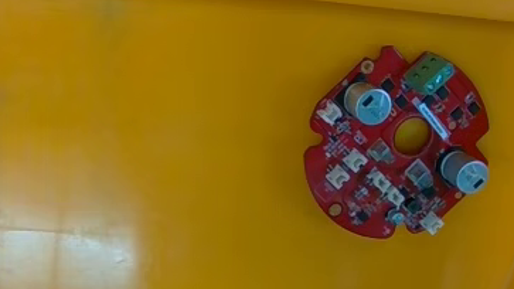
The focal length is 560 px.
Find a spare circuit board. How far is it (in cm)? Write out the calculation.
Location: (392, 140)
Opposite edges: (326, 216), (469, 78)
Apparent span = sqrt((469 - 326)**2 + (216 - 78)**2) = 199 px
Real span ~ 9.2 cm
Distance from the camera = focal length * real span / apparent span = 560 * 9.2 / 199 = 25.9 cm
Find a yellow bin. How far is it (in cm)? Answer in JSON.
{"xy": [109, 126], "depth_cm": 25.6}
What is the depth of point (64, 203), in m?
0.270
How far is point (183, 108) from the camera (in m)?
0.255
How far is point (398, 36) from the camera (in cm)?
24.8
